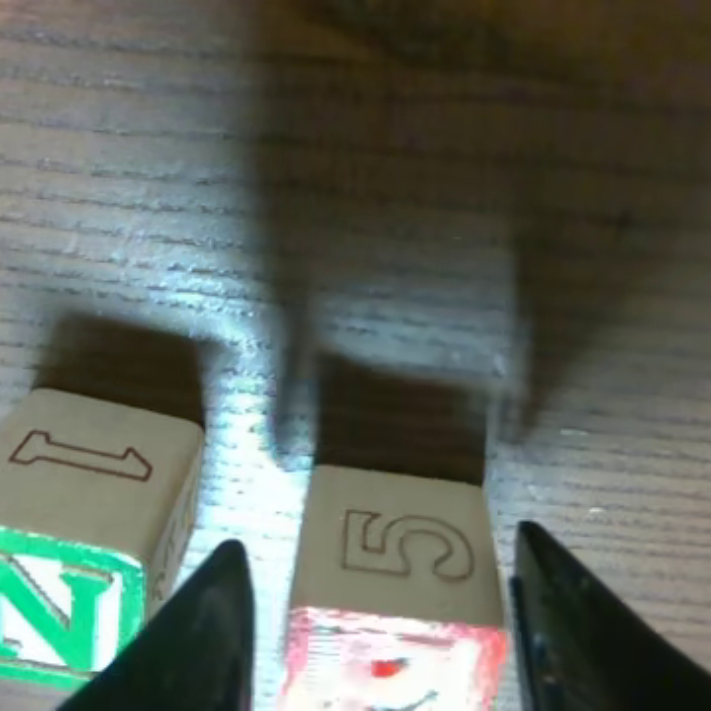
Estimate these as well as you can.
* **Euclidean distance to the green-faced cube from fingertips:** 4.4cm
